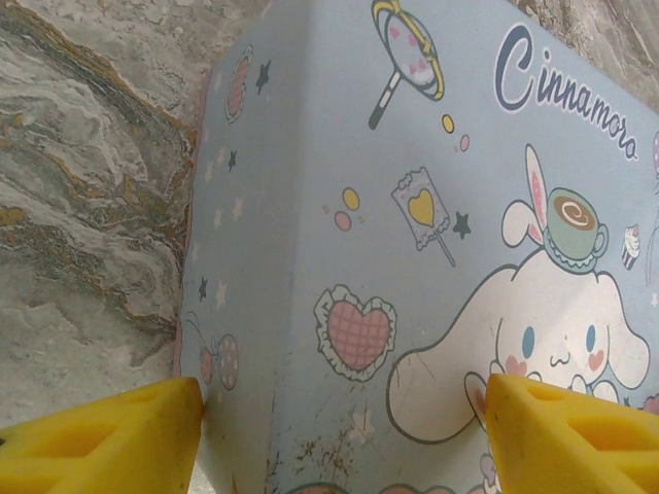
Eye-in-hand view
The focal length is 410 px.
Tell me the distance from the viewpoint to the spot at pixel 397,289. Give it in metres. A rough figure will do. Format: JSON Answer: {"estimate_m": 0.08}
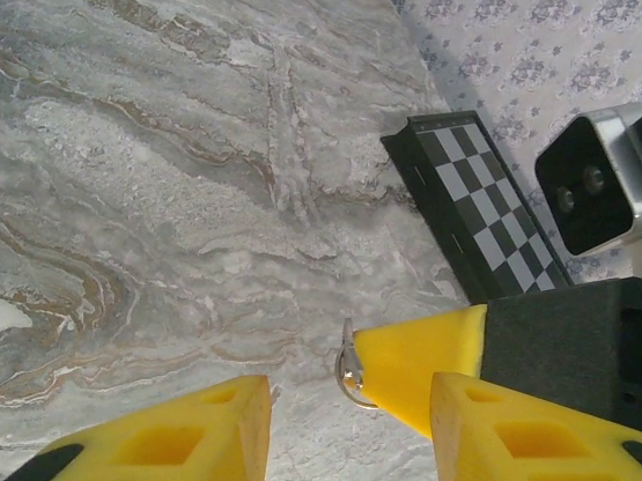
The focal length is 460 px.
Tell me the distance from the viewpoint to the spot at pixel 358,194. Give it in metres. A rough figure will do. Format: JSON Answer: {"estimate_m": 0.42}
